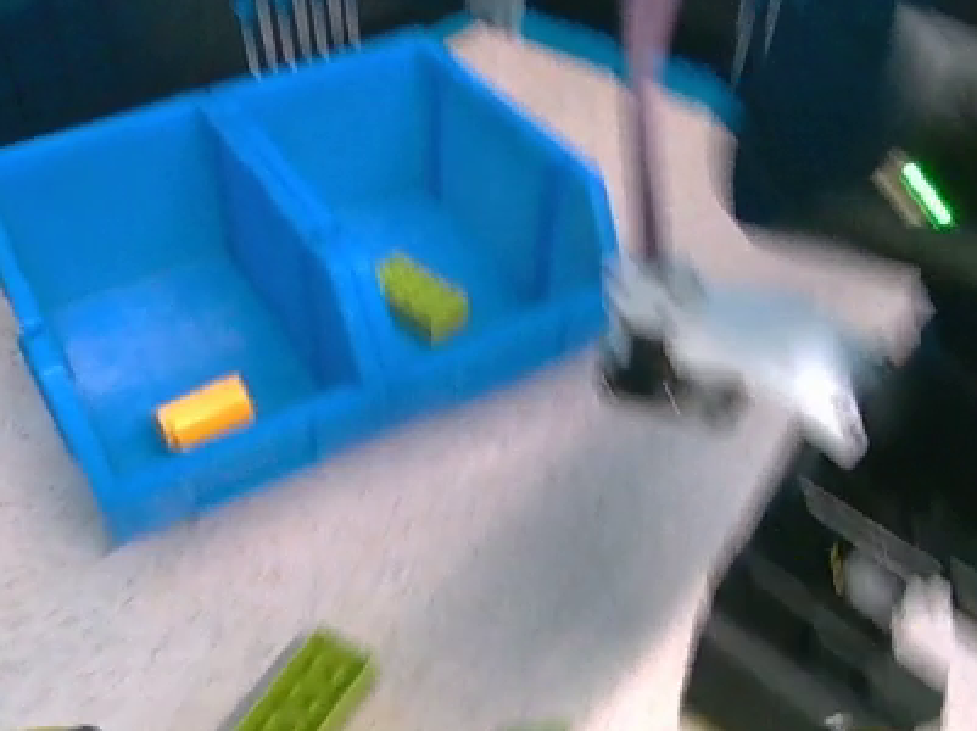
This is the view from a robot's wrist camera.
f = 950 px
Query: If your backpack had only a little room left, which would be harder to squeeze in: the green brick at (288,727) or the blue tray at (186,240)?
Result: the blue tray
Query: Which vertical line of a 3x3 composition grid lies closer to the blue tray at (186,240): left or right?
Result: left
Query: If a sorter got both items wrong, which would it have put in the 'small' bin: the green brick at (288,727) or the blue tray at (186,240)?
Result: the blue tray
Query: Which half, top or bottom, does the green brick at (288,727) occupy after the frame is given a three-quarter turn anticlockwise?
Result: top
